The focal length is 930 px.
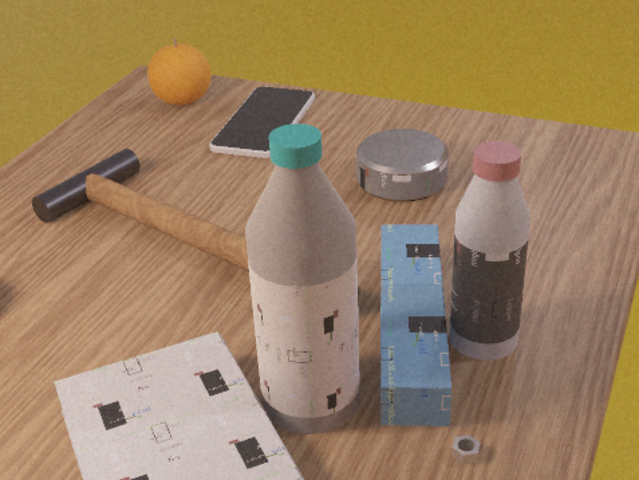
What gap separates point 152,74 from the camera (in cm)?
101.1

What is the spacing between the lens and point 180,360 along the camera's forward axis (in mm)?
640

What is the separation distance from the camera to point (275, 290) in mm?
555

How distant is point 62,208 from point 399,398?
0.39m

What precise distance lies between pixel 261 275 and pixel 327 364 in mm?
75

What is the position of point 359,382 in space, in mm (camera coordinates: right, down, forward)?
(28, 100, 655)

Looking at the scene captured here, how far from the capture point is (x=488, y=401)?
635 mm

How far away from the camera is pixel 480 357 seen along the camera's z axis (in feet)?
2.20

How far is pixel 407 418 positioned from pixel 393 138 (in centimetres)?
34.0

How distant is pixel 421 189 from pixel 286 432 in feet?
1.00

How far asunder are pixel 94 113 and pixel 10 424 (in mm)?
485

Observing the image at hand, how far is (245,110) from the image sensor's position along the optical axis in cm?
100.5

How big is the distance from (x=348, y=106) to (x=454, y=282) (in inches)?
16.15

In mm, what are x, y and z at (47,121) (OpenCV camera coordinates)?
(-822, -359, 2800)

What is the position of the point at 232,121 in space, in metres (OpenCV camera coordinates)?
(-0.092, -0.125, 0.985)

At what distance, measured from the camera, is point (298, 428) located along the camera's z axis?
614 millimetres

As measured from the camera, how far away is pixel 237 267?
77.7 cm

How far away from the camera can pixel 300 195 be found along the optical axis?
533 mm
